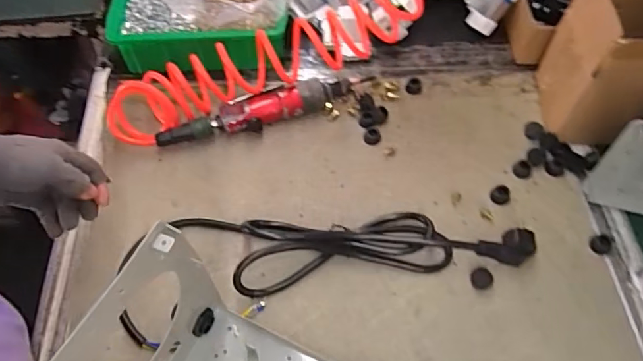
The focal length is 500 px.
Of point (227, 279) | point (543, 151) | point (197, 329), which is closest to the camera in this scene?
point (197, 329)

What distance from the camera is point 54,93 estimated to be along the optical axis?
1.175 meters

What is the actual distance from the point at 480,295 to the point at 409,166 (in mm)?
185

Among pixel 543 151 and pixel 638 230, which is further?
pixel 543 151

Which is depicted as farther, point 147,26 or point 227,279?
point 147,26

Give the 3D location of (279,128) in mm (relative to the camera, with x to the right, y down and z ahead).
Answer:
(-58, -72, 693)

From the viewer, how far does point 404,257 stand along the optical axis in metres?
0.573

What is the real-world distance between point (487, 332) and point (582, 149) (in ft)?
0.948

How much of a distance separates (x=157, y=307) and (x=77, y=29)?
0.519m

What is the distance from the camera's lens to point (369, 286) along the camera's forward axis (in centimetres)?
56.7

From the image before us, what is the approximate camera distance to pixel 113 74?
0.754 m

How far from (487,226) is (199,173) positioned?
1.219ft

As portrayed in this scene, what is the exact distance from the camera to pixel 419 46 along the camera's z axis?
76.4cm

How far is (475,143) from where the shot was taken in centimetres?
66.4

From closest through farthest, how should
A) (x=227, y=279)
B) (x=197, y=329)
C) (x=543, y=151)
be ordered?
(x=197, y=329)
(x=227, y=279)
(x=543, y=151)

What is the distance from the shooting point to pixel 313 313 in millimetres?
554

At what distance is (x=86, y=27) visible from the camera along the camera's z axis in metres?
0.814

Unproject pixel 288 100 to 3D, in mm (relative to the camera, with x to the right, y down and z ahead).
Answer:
(-44, -107, 669)

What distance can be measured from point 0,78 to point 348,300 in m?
1.052

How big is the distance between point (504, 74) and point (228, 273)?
48.2 centimetres

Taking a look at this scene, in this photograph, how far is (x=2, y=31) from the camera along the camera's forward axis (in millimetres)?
815

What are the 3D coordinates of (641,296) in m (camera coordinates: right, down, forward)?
(0.352, 0.128, 0.552)

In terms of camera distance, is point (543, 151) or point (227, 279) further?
point (543, 151)
